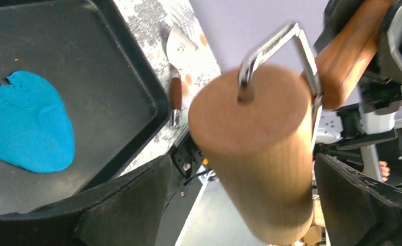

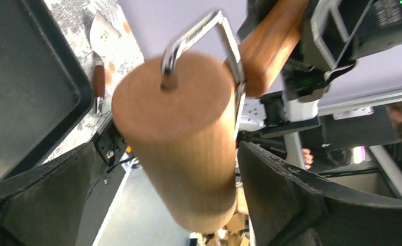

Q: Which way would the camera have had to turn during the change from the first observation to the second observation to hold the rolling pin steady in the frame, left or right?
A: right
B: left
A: B
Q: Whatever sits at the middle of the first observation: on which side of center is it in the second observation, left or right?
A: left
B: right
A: A
